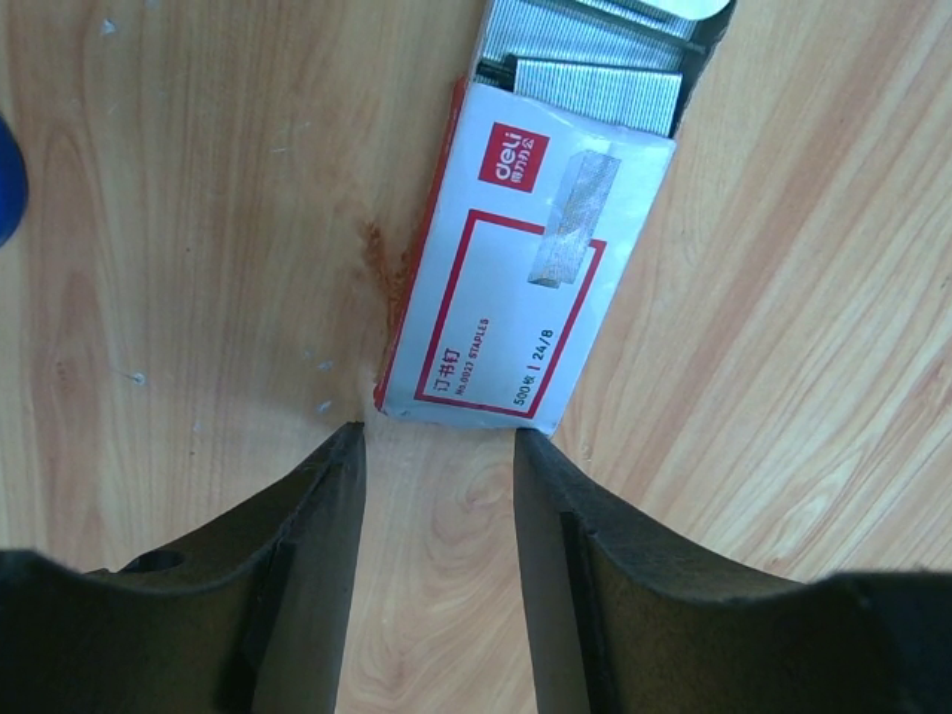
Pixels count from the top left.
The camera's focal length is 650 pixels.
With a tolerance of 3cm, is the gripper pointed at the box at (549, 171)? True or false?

False.

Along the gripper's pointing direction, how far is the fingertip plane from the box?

1.6cm.

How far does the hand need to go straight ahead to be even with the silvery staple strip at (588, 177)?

1.6cm.

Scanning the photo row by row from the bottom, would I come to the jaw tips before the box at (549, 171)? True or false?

True.

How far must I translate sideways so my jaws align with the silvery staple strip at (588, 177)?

Right: 2.7cm.

